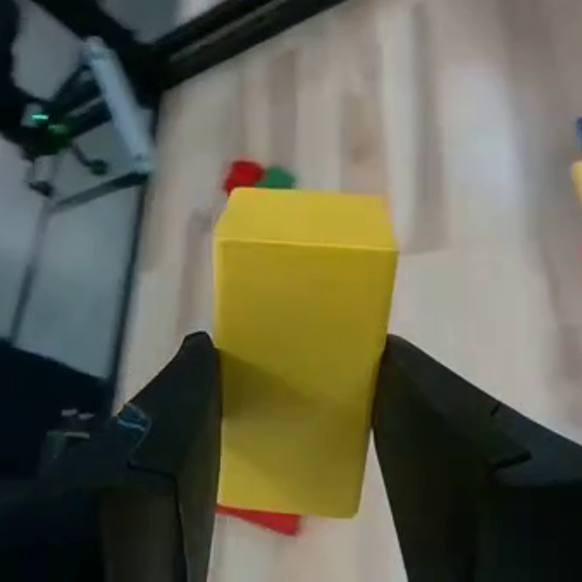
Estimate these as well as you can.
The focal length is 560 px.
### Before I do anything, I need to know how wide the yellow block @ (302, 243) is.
Just about 2.7 cm.

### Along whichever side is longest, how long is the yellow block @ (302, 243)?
Around 6.4 cm, longest side.

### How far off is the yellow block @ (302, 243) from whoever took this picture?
Around 8.8 cm.

